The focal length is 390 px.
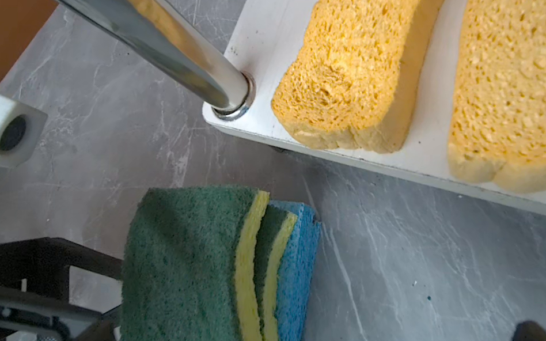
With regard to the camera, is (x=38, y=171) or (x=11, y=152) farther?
(x=38, y=171)

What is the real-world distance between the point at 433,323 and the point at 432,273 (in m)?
0.02

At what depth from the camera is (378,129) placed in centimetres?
15.3

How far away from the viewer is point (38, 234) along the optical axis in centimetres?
39.6

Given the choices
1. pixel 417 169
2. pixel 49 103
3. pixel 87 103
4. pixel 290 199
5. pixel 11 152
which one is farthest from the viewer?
pixel 49 103

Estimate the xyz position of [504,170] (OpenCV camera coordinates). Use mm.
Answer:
(82, 0, 130)

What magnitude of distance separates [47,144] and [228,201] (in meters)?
0.32

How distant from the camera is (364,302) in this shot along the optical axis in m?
0.23

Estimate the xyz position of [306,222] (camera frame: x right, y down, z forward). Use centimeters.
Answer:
(2.1, 2.8, 23.5)

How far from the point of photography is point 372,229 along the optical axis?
0.780ft

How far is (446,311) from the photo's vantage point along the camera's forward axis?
0.21m

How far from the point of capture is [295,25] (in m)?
0.23

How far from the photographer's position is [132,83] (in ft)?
1.30

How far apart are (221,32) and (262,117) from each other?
0.551 ft

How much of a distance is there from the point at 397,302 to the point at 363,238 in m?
0.04

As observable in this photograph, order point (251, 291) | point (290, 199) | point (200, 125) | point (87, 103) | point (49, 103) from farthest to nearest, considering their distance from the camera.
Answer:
point (49, 103)
point (87, 103)
point (200, 125)
point (290, 199)
point (251, 291)

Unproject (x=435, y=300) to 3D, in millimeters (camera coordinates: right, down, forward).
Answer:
(89, 65, 211)

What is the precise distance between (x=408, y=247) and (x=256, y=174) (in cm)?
12.0

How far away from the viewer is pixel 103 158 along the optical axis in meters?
0.38

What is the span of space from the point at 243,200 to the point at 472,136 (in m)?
0.11

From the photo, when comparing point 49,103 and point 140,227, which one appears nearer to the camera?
point 140,227

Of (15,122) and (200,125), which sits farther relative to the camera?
(200,125)

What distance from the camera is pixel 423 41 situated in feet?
0.55
